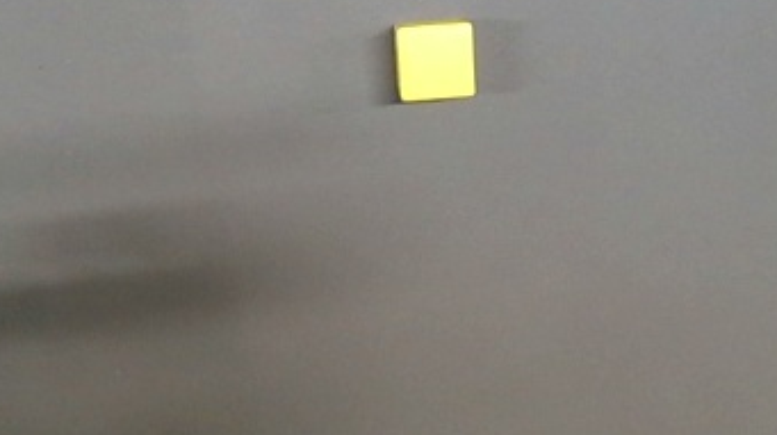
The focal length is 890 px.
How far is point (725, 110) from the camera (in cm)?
64.5
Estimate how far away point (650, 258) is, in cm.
66.8
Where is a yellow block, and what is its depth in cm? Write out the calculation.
Pixel: (434, 58)
Edges: (396, 64), (475, 59)
Size in pixels = sqrt((475 - 396)^2 + (64 - 59)^2) = 79 px
True size ≈ 5.4 cm
Distance = focal length * true size / size in pixels = 890 * 5.4 / 79 = 60.8 cm
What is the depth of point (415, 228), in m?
0.67
